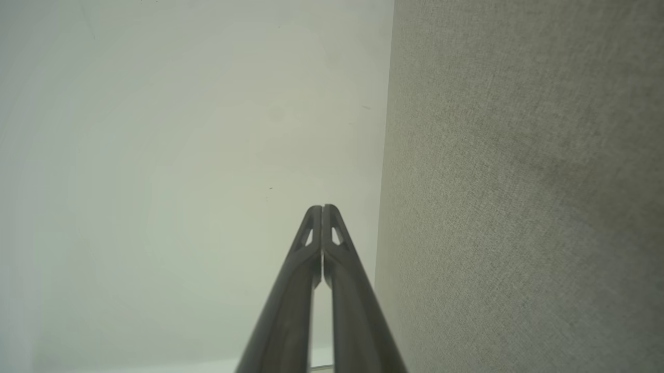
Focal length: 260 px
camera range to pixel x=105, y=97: 41.9 cm
